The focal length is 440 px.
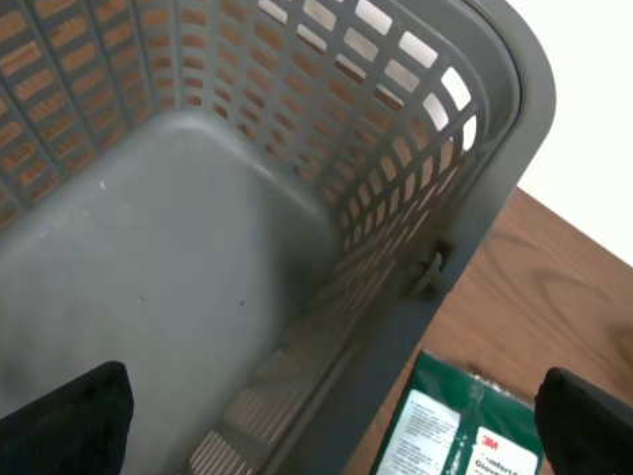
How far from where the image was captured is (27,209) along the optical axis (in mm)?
384

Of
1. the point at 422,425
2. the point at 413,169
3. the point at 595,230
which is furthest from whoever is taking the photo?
the point at 595,230

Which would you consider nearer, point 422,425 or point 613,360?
point 422,425

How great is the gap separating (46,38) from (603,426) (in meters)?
0.350

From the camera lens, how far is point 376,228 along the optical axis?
37.9cm

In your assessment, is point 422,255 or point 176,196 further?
point 176,196

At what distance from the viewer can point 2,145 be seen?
1.041ft

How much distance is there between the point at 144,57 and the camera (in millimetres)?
376

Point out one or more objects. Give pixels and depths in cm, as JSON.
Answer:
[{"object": "grey plastic lattice basket", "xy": [495, 154], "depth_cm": 20.0}]

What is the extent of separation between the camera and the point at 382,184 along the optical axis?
14.33 inches

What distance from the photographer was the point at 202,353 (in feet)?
1.293

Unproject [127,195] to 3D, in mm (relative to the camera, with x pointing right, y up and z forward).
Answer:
(-181, 41, 431)

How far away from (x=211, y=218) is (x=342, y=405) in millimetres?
325

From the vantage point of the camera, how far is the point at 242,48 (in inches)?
14.43

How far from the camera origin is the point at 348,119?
35.6 cm

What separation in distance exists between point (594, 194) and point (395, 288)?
45.4 cm

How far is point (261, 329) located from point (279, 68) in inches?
9.09

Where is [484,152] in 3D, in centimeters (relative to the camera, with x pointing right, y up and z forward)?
(8.3, 4.2, 21.1)
